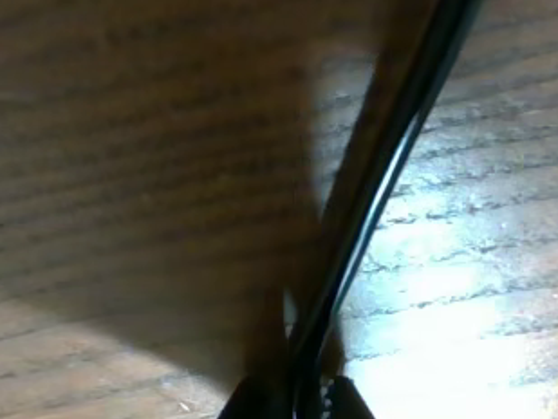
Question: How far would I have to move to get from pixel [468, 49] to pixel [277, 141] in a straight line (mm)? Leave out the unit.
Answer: 24

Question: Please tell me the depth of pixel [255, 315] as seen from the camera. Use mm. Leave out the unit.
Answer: 86

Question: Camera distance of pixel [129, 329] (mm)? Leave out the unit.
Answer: 87

